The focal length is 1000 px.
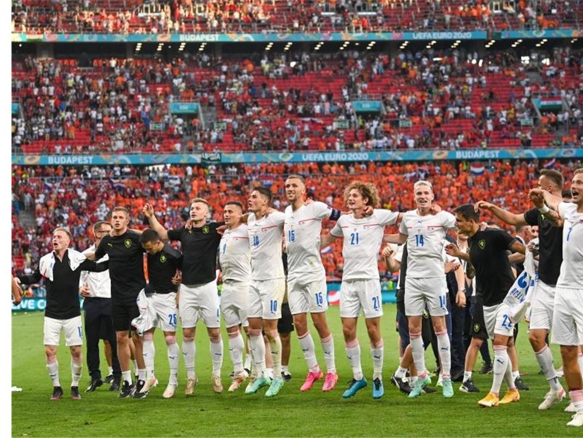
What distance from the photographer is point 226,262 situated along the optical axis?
12628 millimetres

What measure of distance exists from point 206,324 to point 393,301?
22.5 metres

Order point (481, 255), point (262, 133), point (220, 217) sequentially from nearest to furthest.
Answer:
point (481, 255) → point (220, 217) → point (262, 133)

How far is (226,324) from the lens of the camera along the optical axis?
12.8 metres

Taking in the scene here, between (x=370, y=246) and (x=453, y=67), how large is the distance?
43.6 m

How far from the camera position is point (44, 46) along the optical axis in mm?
54232

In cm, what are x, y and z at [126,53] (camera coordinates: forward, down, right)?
(5471, -899, -901)

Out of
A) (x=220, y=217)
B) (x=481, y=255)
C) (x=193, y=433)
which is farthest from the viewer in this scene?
(x=220, y=217)

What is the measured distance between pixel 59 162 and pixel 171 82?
914 cm

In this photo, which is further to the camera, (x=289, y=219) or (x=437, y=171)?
(x=437, y=171)

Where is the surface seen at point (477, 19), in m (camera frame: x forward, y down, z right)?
(54.25, -10.80, 10.13)

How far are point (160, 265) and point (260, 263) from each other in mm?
1328

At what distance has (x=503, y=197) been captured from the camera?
43.2 m

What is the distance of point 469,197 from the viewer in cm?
4278

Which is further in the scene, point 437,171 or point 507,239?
point 437,171

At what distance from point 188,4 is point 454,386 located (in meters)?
44.6

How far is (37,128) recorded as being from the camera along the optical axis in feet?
155

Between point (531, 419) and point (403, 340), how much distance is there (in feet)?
11.8

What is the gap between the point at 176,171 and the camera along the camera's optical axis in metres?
45.3

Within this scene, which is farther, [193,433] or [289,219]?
[289,219]

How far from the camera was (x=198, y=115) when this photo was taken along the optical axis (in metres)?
50.2

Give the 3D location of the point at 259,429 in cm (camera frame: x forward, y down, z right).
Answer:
(957, 201, -31)

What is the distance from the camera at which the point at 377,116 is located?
50.8 m
